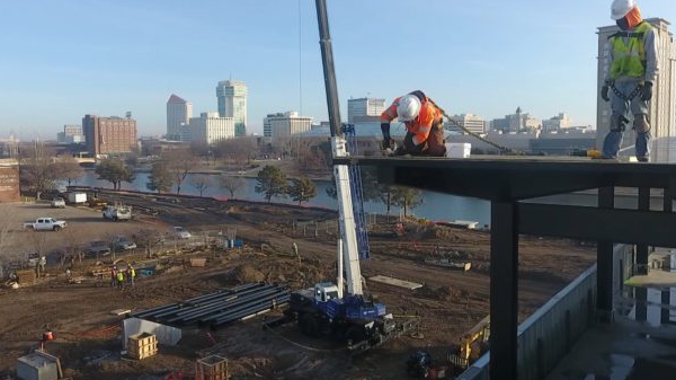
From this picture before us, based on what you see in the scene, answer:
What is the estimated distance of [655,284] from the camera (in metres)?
13.7

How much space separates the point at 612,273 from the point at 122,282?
74.9 feet

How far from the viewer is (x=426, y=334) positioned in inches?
785

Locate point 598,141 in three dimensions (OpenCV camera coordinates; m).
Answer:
(6.05, -1.13, 12.84)

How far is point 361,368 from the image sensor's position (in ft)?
56.3

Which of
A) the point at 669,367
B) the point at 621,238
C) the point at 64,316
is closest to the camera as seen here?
the point at 621,238

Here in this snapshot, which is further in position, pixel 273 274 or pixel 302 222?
pixel 302 222

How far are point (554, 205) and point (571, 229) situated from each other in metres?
0.29

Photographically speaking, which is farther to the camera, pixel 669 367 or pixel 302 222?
pixel 302 222

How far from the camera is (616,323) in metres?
10.7

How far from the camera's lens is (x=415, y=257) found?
106 feet

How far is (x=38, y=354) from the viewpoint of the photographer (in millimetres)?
16839

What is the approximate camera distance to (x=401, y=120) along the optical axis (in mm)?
7245

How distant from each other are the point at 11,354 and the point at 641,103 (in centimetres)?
1979

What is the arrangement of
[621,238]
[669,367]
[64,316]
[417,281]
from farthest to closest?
[417,281] → [64,316] → [669,367] → [621,238]

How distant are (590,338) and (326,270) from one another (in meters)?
21.0

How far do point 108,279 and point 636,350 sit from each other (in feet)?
84.6

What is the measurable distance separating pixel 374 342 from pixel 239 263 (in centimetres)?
1468

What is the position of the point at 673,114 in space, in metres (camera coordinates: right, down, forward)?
(7.45, -1.68, 12.28)

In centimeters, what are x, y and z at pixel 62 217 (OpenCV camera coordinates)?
(-2419, 236, 4864)

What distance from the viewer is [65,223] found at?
4429 centimetres

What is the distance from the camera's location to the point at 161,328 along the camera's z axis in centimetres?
1985
